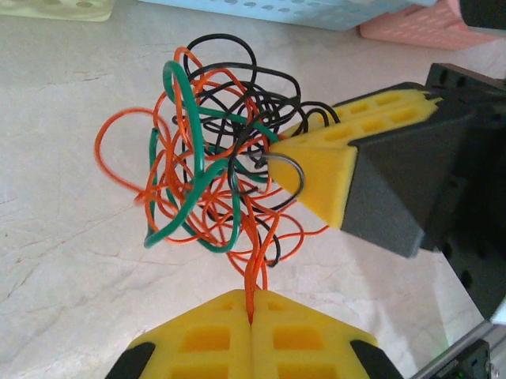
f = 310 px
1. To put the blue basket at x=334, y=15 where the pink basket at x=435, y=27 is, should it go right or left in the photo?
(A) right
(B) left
A
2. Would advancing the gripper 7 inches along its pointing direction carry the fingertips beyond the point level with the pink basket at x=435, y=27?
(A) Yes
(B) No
B
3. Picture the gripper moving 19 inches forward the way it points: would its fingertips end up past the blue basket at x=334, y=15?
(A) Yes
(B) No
A
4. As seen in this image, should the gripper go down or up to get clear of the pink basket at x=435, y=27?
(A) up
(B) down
B
